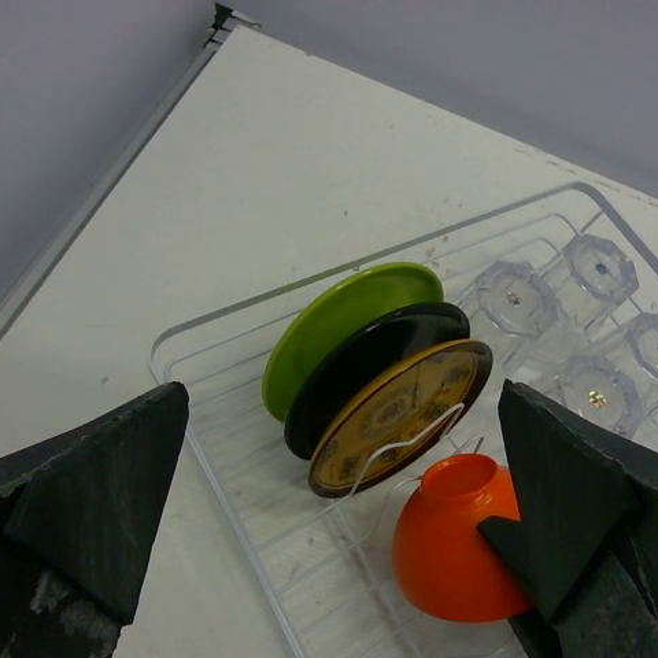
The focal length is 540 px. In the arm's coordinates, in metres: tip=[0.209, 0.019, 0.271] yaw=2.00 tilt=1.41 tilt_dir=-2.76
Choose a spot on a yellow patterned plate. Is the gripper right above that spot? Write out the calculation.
Yellow patterned plate: pixel (446, 376)
Where the gripper would land: (258, 566)
Offset right in the picture ≈ 0.103 m
Offset up in the picture ≈ 0.106 m
Picture right, in the arm's axes = (cos(yaw), sin(yaw)) = (cos(2.00), sin(2.00)) = (-0.416, 0.909)
Picture up, in the arm's axes = (-sin(yaw), cos(yaw)) = (-0.909, -0.416)
Move = offset right × picture right + offset up × picture up = 0.103 × (-0.416, 0.909) + 0.106 × (-0.909, -0.416) = (-0.139, 0.050) m
New position = tip + move = (0.209, 0.019) + (-0.139, 0.050) = (0.070, 0.069) m
Length of the move = √((-0.139)² + 0.050²) = 0.148 m
Lined up (within 0.02 m)? 0.148 ≥ 0.02, so no
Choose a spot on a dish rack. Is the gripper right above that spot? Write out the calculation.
Dish rack: pixel (318, 551)
Where the gripper would land: (258, 566)
Offset right in the picture ≈ 0.041 m
Offset up in the picture ≈ 0.012 m
Picture right, in the arm's axes = (cos(yaw), sin(yaw)) = (cos(2.00), sin(2.00)) = (-0.416, 0.909)
Picture up, in the arm's axes = (-sin(yaw), cos(yaw)) = (-0.909, -0.416)
Move = offset right × picture right + offset up × picture up = 0.041 × (-0.416, 0.909) + 0.012 × (-0.909, -0.416) = (-0.028, 0.032) m
New position = tip + move = (0.209, 0.019) + (-0.028, 0.032) = (0.181, 0.051) m
Length of the move = √((-0.028)² + 0.032²) = 0.043 m
Lined up (within 0.02 m)? 0.043 ≥ 0.02, so no
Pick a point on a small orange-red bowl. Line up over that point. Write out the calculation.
Small orange-red bowl: pixel (451, 576)
Where the gripper would land: (258, 566)
Offset right in the picture ≈ 0.098 m
Offset up in the picture ≈ -0.016 m
Picture right, in the arm's axes = (cos(yaw), sin(yaw)) = (cos(2.00), sin(2.00)) = (-0.416, 0.909)
Picture up, in the arm's axes = (-sin(yaw), cos(yaw)) = (-0.909, -0.416)
Move = offset right × picture right + offset up × picture up = 0.098 × (-0.416, 0.909) + (-0.016) × (-0.909, -0.416) = (-0.026, 0.096) m
New position = tip + move = (0.209, 0.019) + (-0.026, 0.096) = (0.183, 0.115) m
Length of the move = √((-0.026)² + 0.096²) = 0.099 m
Lined up to begin with (within 0.02 m)? 0.099 ≥ 0.02, so no
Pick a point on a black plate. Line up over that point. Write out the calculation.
Black plate: pixel (416, 328)
Where the gripper would land: (258, 566)
Offset right in the picture ≈ 0.071 m
Offset up in the picture ≈ 0.116 m
Picture right, in the arm's axes = (cos(yaw), sin(yaw)) = (cos(2.00), sin(2.00)) = (-0.416, 0.909)
Picture up, in the arm's axes = (-sin(yaw), cos(yaw)) = (-0.909, -0.416)
Move = offset right × picture right + offset up × picture up = 0.071 × (-0.416, 0.909) + 0.116 × (-0.909, -0.416) = (-0.135, 0.016) m
New position = tip + move = (0.209, 0.019) + (-0.135, 0.016) = (0.074, 0.035) m
Length of the move = √((-0.135)² + 0.016²) = 0.136 m
Lined up to begin with (within 0.02 m)? 0.136 ≥ 0.02, so no
